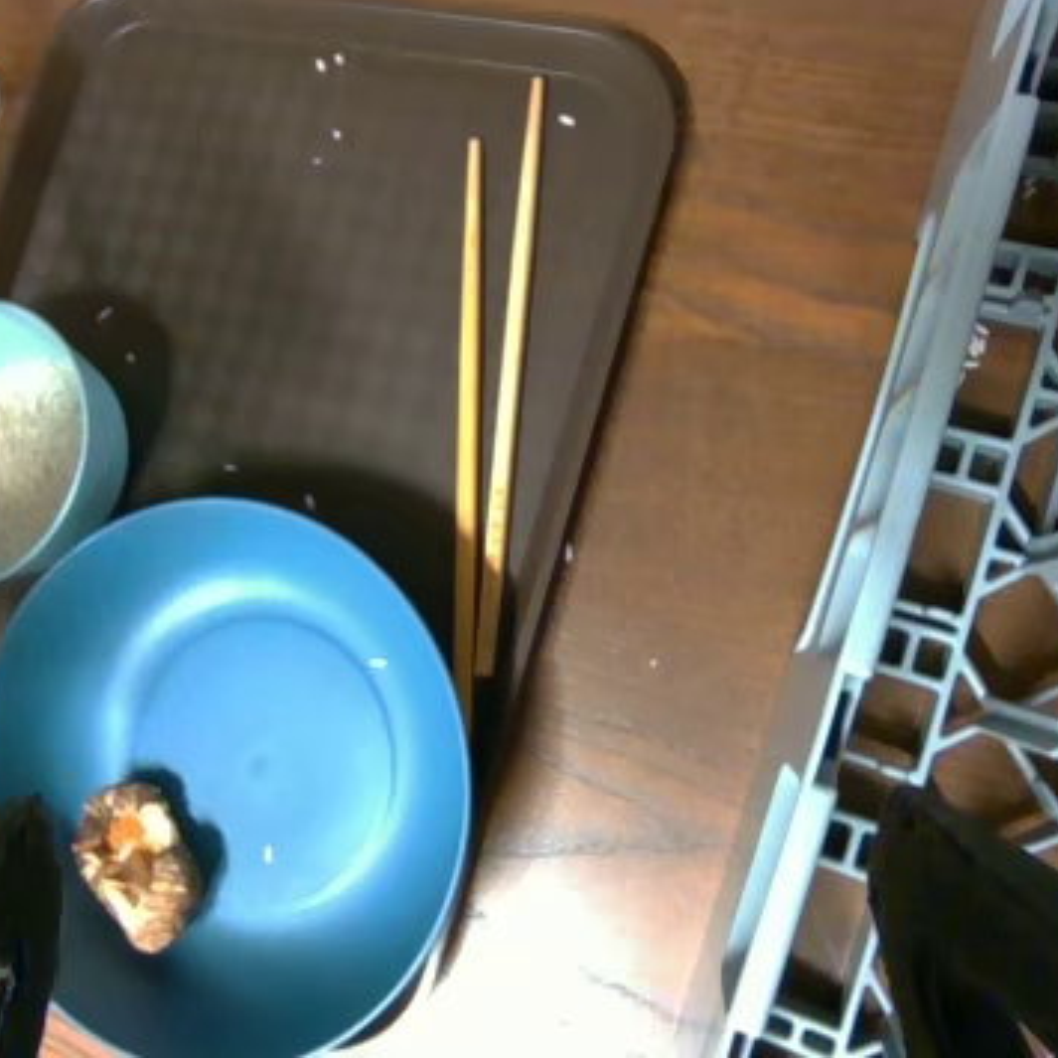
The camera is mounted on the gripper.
The brown food scrap seen at column 129, row 847: how wide? Measure in cm. Leave out the unit. 4
how long the brown food scrap seen at column 129, row 847 is? Measure in cm. Leave out the unit. 6
Along the viewing direction, how far away is the brown food scrap seen at column 129, row 847? Measure in cm. Leave out the unit. 37
